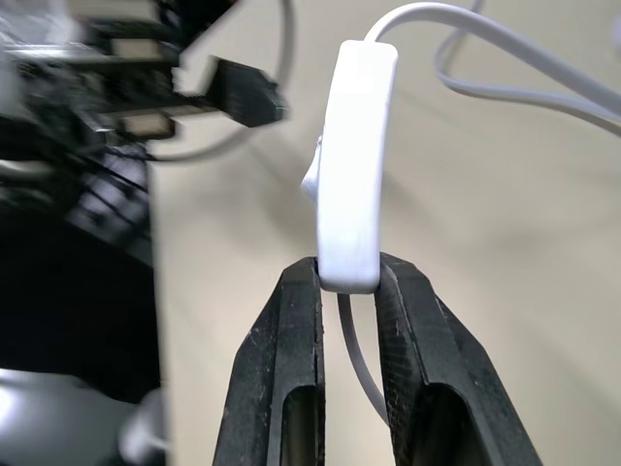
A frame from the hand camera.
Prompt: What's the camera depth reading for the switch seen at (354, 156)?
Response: ~8.5 cm

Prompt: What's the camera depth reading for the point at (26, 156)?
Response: ~31.0 cm

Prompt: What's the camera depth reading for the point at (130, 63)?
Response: ~18.5 cm

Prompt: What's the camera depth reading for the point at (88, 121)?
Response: ~18.7 cm

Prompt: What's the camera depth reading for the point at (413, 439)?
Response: ~6.5 cm

